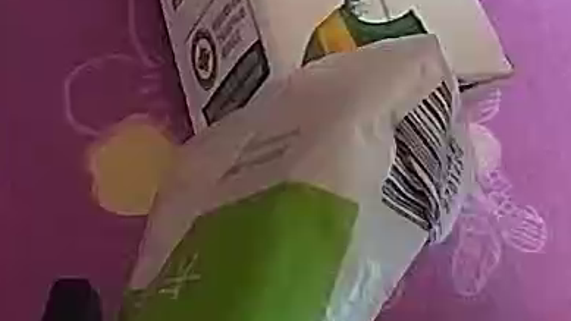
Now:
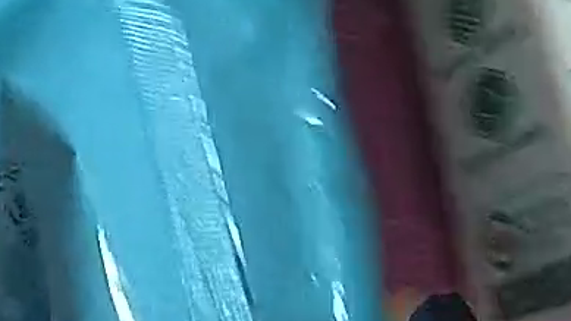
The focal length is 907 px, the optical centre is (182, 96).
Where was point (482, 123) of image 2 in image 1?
out of view
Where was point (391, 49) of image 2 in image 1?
out of view
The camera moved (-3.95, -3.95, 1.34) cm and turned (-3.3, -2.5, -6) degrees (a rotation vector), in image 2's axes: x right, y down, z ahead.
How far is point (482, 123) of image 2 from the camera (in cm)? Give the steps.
Same point in image 1: out of view, so can't triangulate
Estimated depth ≈ 14.5 cm
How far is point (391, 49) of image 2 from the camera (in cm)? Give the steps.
Same point in image 1: out of view, so can't triangulate
Estimated depth ≈ 17.0 cm
